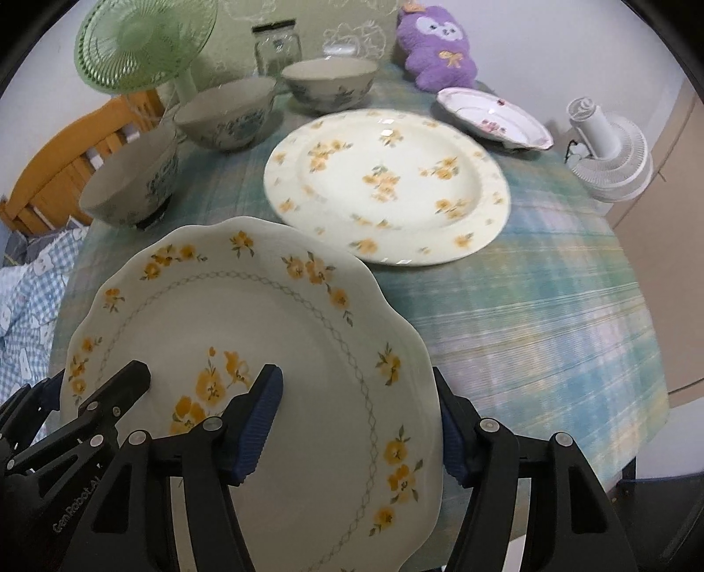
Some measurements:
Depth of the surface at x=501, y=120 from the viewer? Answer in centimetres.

30.0

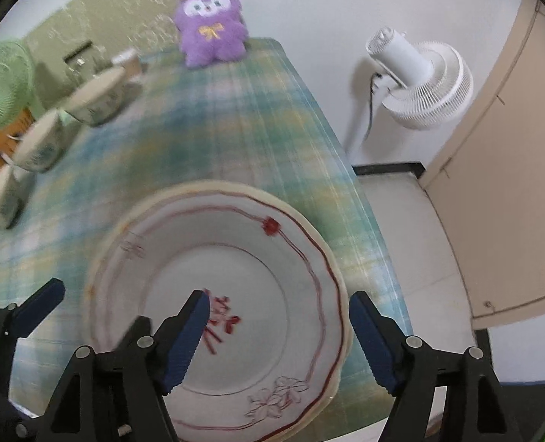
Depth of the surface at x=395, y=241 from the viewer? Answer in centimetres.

99.4

